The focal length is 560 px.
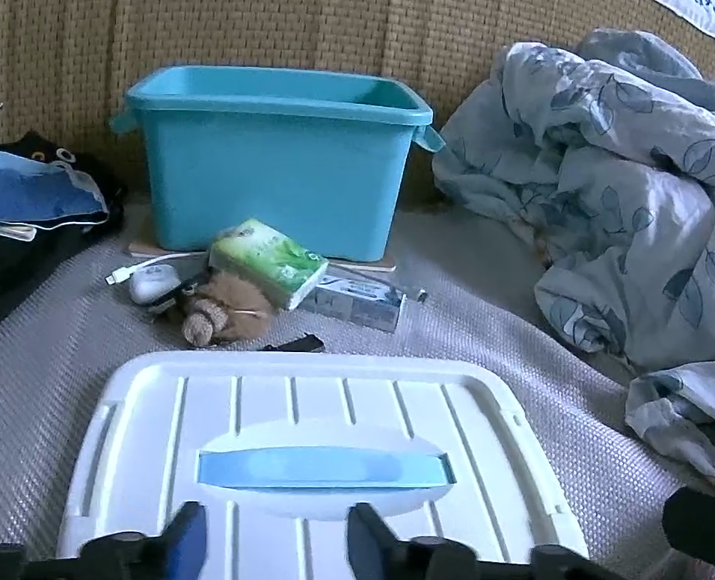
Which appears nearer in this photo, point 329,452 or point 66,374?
point 329,452

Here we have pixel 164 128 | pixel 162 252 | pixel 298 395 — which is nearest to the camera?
pixel 298 395

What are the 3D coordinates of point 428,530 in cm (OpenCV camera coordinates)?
(3.7, 11.5, 25.4)

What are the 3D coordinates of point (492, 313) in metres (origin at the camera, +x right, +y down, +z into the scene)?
(0.119, 0.018, 0.483)

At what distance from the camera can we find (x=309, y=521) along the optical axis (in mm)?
248

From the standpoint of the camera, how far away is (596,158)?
1.587 ft

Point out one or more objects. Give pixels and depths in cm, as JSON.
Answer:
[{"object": "silver pack", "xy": [358, 301], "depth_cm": 43.5}, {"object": "blue handle", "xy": [321, 466], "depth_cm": 28.2}, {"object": "brown plush toy", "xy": [223, 312], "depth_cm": 37.9}, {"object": "green tissue pack", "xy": [268, 260], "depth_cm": 40.3}, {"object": "white charger", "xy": [152, 282], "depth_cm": 42.3}, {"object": "white box lid", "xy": [321, 417], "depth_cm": 31.5}]

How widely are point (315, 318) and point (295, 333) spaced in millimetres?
29

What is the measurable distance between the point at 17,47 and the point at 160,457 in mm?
600

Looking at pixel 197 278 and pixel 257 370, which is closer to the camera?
pixel 257 370

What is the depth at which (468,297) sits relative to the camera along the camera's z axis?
502mm

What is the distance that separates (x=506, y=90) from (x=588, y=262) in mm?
211

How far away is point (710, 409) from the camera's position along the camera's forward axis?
0.331 m

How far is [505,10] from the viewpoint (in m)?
0.691

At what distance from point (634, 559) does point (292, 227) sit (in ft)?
1.269

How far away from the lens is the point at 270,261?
1.317 feet

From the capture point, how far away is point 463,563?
8.7 centimetres

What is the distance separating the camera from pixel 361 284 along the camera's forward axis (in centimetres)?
45.1
